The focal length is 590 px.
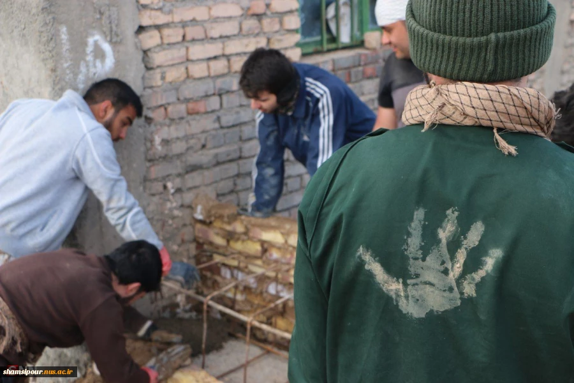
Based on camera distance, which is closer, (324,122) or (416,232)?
(416,232)

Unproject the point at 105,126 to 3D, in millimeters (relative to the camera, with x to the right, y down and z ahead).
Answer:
(-972, -350, 3154)

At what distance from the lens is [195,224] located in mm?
3951

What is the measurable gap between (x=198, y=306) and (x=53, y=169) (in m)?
1.57

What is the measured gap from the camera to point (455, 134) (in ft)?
3.68

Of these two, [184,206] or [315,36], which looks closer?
[184,206]

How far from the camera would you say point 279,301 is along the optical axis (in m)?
3.26

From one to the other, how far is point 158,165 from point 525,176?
9.49 ft

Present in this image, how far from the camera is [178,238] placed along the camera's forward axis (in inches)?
154

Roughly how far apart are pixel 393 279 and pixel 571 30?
19.4 ft

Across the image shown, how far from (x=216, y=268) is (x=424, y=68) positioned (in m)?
2.93

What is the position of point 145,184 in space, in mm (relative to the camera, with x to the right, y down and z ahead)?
(-876, -41, 3637)

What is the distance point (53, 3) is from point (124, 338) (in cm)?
171

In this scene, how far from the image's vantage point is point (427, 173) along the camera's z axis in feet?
3.65

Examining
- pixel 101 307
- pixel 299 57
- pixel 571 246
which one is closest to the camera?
pixel 571 246

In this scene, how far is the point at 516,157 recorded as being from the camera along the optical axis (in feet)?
3.50

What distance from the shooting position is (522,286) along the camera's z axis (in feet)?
3.42

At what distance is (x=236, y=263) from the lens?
3.80 metres

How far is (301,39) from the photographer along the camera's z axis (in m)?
4.50

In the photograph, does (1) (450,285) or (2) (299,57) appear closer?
(1) (450,285)

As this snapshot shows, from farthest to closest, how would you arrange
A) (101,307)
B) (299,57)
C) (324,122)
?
(299,57) > (324,122) > (101,307)

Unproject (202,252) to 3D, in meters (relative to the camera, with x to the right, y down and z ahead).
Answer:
(-0.57, 0.41, 3.99)

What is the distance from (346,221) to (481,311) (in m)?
0.30
